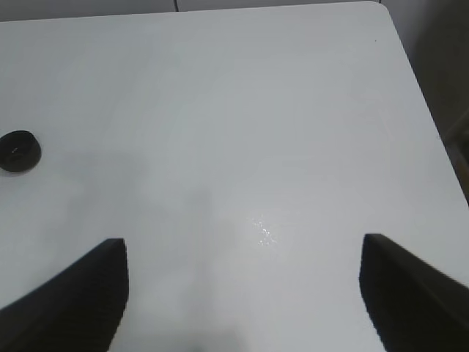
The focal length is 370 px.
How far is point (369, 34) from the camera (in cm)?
55.9
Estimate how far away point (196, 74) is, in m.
0.515
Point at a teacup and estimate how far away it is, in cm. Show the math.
Position in the image: (18, 151)
Edge pixels: (20, 130), (20, 172)
Span in the image = 172 − 130 = 42 px
Physical span ≈ 4.9 cm
Distance from the camera = focal length × physical span / span in the image = 370 × 4.9 / 42 = 43.2 cm
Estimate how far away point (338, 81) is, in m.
0.505
